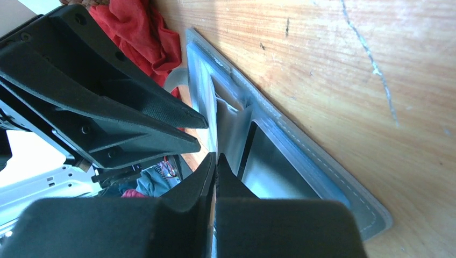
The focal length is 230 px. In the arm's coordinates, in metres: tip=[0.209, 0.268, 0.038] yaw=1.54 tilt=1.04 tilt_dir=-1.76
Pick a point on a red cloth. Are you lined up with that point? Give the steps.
Red cloth: pixel (130, 21)
Where the gripper would land if it went straight down: (233, 150)
Error right in the image ≈ -0.159 m
Error up in the image ≈ 0.044 m
Image right, in the arm's axes = (cos(yaw), sin(yaw)) = (cos(1.54), sin(1.54)) = (0.031, 1.000)
Image up, in the arm's axes = (-sin(yaw), cos(yaw)) = (-1.000, 0.031)
Move = error right * image right + error up * image up = -0.159 * (0.031, 1.000) + 0.044 * (-1.000, 0.031) = (-0.049, -0.158) m
Goal = tip + move = (0.209, 0.268) + (-0.049, -0.158) = (0.160, 0.110) m
Length of the move = sqrt((-0.049)^2 + (-0.158)^2) = 0.165 m
Lined up (within 0.02 m)? 0.165 >= 0.02, so no
